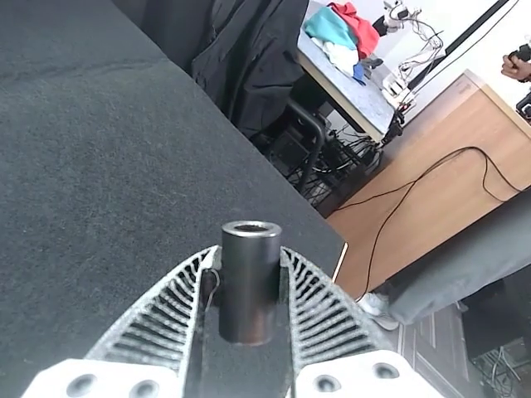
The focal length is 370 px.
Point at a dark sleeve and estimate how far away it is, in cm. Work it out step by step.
Pixel: (248, 298)
Opposite edges: (220, 280), (278, 284)
Size in pixels = √((278 − 220)² + (284 − 280)²) = 58 px
Real size ≈ 1.9 cm
Distance = focal length × real size ÷ size in pixels = 370 × 1.9 ÷ 58 = 12.1 cm
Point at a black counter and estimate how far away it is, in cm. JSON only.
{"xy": [82, 166], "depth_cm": 25.3}
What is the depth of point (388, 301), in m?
1.366
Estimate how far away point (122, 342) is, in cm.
8.5
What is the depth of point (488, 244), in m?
1.078
